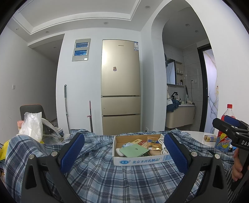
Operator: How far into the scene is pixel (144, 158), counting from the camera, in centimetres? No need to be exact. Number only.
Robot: 27
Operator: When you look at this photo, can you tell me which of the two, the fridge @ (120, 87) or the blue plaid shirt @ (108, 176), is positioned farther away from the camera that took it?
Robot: fridge
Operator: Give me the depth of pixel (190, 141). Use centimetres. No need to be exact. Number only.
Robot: 34
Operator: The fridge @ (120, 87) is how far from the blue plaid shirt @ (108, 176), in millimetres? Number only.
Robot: 1086
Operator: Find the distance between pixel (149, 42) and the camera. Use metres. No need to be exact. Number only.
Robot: 1.41
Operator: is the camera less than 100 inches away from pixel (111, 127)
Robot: Yep.
